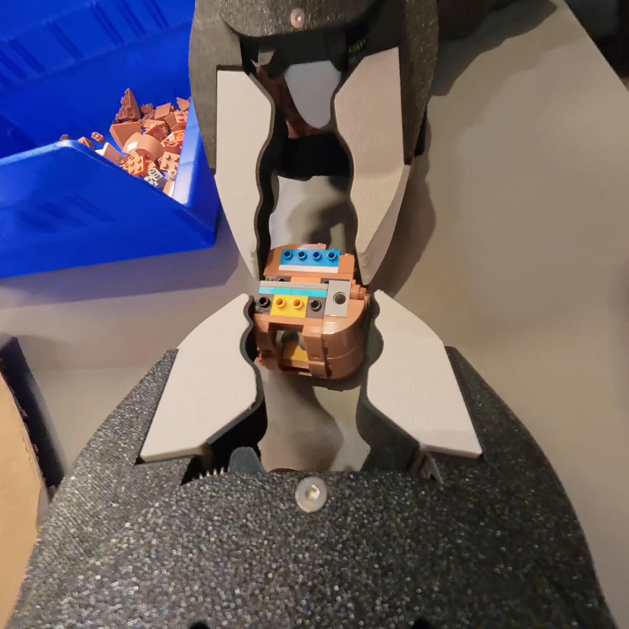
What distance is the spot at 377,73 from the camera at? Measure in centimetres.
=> 10.4 centimetres or so.
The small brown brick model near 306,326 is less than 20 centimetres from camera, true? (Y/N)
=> Y
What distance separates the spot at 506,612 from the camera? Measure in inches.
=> Its depth is about 1.5 inches.
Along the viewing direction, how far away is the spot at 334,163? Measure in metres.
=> Roughly 0.156 metres from the viewpoint.
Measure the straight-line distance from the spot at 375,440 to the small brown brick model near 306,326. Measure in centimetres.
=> Looks like 5.2 centimetres.
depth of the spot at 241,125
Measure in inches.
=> Approximately 4.7 inches.
